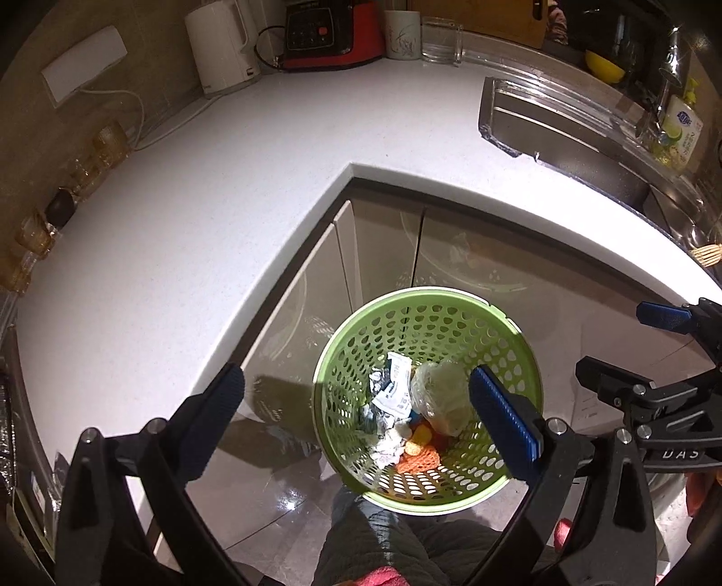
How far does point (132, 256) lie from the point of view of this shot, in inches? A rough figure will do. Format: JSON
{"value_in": 8}

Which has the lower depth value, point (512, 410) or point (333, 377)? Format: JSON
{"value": "point (512, 410)"}

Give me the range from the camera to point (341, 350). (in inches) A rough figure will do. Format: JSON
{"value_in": 13}

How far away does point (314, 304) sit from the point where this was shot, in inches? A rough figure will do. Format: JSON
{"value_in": 12}

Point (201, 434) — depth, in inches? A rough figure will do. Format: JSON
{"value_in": 3}

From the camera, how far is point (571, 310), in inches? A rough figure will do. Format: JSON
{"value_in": 10}

